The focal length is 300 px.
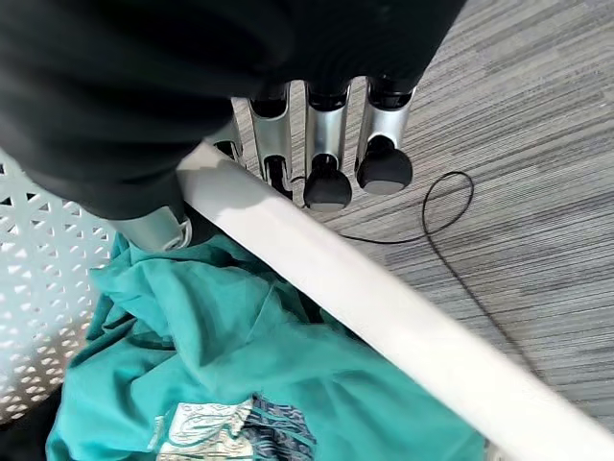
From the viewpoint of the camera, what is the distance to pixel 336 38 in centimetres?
7.4

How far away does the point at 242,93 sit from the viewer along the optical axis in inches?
2.87

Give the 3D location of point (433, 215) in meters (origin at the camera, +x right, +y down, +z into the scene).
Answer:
(0.330, -0.069, 0.713)

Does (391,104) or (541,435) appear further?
(391,104)

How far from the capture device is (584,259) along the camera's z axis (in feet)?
1.944

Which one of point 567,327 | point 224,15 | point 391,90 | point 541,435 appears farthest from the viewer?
point 567,327

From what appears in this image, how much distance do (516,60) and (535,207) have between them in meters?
0.318

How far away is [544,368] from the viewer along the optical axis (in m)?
0.617

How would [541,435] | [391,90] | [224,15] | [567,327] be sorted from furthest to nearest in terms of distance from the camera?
[567,327], [391,90], [541,435], [224,15]

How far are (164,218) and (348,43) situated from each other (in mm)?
70

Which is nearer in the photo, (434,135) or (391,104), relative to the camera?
(391,104)

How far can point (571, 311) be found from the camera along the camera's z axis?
0.600 meters

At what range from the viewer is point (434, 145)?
0.716 metres

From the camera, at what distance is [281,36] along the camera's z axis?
6.3 centimetres

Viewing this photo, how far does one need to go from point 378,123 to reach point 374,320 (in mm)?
83

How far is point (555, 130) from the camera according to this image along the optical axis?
0.612 metres

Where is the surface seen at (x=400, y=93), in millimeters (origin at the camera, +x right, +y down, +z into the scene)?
(41, -57, 114)

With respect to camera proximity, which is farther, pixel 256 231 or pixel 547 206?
pixel 547 206

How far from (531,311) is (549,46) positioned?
0.548 metres

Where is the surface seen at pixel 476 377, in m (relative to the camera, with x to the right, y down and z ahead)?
(0.057, 0.041, 0.094)

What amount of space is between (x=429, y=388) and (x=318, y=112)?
0.364ft

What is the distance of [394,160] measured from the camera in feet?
0.451

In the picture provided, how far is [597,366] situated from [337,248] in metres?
0.777
